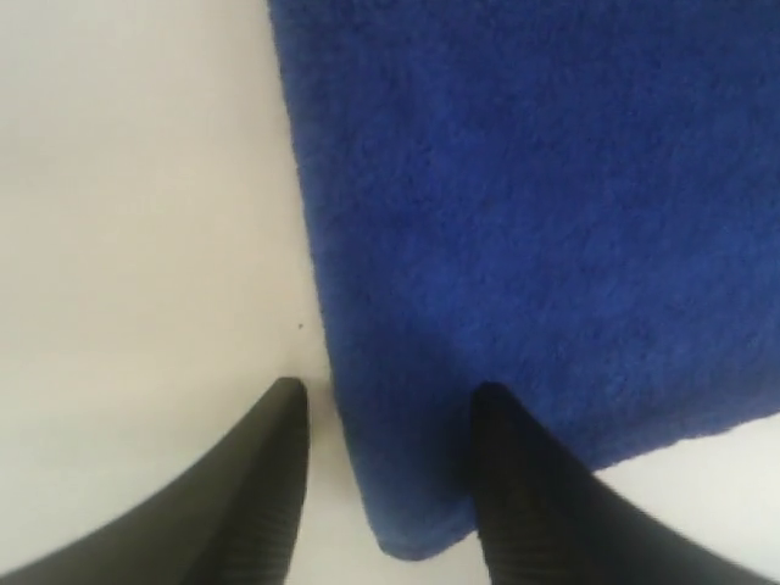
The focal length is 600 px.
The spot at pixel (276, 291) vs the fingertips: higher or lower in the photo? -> higher
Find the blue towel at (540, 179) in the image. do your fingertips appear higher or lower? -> lower
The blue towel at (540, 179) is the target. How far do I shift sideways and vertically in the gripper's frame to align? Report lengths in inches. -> right by 1.3 inches and up by 1.8 inches
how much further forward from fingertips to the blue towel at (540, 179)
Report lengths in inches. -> 0.8 inches
